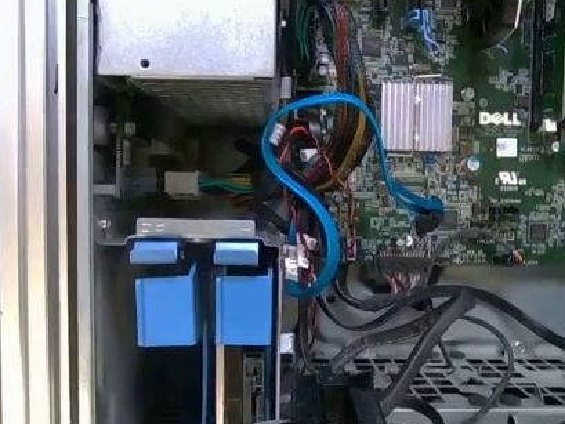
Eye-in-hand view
Question: Depth to the motherboard at <564, 153>, please. Measure in centimeters. Leave out the unit.
Answer: 34.4

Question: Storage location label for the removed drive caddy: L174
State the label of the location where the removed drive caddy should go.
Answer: L174

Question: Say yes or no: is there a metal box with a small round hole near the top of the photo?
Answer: Yes, there is a metal box with a small round hole at the top.

Question: how far away is the surface at <58, 321> from the camera in this shot
Measure in centimeters. Leave out the unit.
Answer: 35.6

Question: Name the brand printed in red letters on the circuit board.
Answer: The brand lettering on the board is white, not red, and it reads DELL.

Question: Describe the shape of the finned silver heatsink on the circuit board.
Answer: Roughly square

